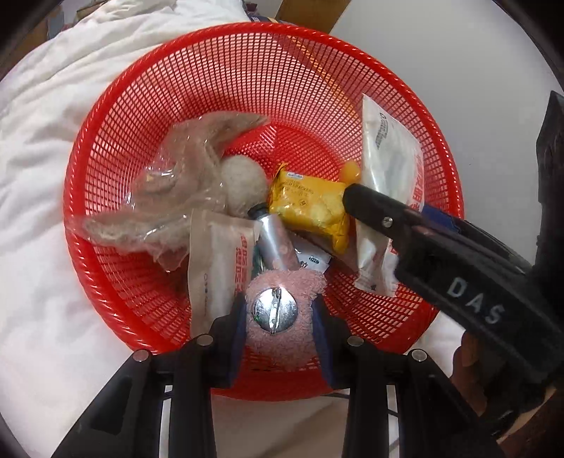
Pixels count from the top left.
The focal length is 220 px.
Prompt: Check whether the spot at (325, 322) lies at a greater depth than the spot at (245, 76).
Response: No

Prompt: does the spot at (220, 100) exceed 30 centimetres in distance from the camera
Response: No

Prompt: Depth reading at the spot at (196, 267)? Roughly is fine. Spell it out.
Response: Ten centimetres

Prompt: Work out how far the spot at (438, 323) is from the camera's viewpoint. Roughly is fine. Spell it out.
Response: Twenty-two centimetres

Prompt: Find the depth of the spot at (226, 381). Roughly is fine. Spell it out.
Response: Six centimetres

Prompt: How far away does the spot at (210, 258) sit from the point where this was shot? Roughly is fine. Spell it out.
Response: Ten centimetres

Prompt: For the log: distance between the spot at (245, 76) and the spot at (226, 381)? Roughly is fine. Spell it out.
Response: Twenty-seven centimetres

